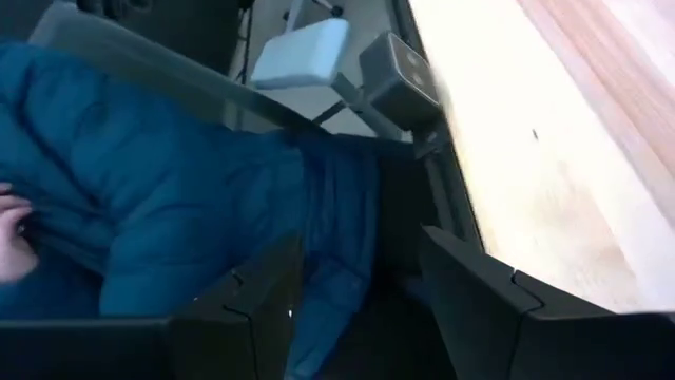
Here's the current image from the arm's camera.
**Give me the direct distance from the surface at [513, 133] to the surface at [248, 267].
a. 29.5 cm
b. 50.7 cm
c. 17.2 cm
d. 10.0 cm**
c

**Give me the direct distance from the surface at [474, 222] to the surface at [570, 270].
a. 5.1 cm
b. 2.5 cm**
a

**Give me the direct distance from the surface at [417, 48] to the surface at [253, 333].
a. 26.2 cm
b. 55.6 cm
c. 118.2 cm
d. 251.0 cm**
a

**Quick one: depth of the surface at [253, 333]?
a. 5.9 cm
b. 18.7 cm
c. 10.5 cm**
a

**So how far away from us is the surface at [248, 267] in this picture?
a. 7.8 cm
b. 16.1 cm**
a

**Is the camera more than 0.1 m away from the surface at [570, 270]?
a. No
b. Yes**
b

